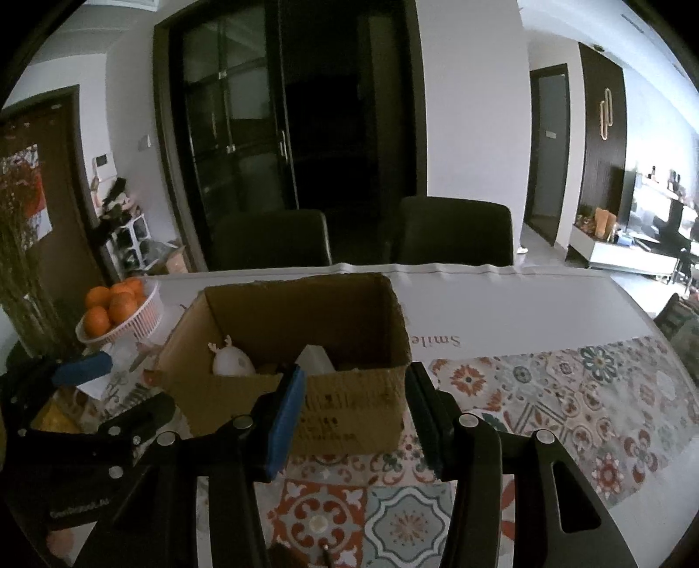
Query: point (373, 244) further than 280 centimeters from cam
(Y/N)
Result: N.
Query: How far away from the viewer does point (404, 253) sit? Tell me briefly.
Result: The distance between the lens and point (404, 253) is 79 centimeters.
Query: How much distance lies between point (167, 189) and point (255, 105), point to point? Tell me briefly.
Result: Point (255, 105) lies at a distance from point (167, 189) of about 78 centimeters.
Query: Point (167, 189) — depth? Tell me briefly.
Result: From the viewpoint of this photo, point (167, 189) is 134 centimeters away.
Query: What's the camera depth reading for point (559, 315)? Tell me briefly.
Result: The camera sees point (559, 315) at a depth of 43 centimeters.
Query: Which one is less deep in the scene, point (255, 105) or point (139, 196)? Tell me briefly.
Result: Out of point (255, 105) and point (139, 196), closest to the camera is point (255, 105).
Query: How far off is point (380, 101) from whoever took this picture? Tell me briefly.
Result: Point (380, 101) is at a depth of 120 centimeters.
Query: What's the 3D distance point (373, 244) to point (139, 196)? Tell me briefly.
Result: Going straight from point (373, 244) to point (139, 196) covers 172 centimeters.
